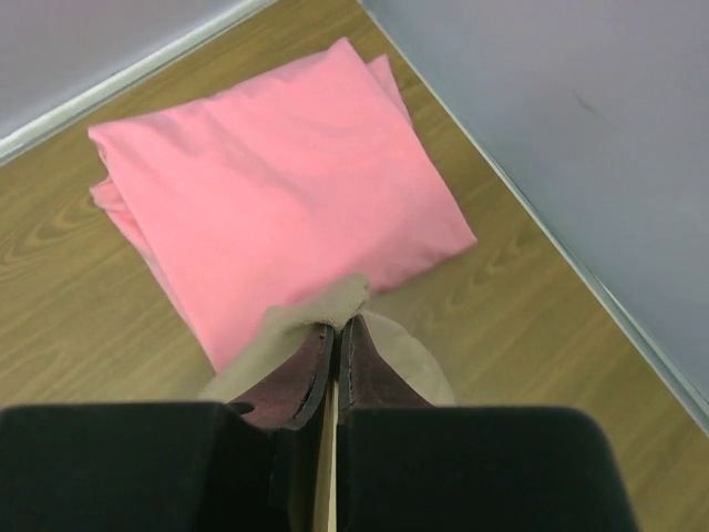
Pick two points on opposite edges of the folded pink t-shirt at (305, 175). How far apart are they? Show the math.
Actual span ~ 23.0 cm
Opposite edges: (143, 255), (410, 124)
Span in the image = sqrt((410 - 143)**2 + (255 - 124)**2) = 297 px
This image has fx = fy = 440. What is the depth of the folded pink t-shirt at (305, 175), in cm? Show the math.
Distance from the camera = focal length * actual span / span in the image = 440 * 23.0 / 297 = 34.1 cm
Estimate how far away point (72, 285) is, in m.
0.321
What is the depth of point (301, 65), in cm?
35.8
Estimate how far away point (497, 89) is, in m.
0.377
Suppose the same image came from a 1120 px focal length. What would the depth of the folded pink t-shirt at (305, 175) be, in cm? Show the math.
Distance from the camera = focal length * actual span / span in the image = 1120 * 23.0 / 297 = 86.7 cm
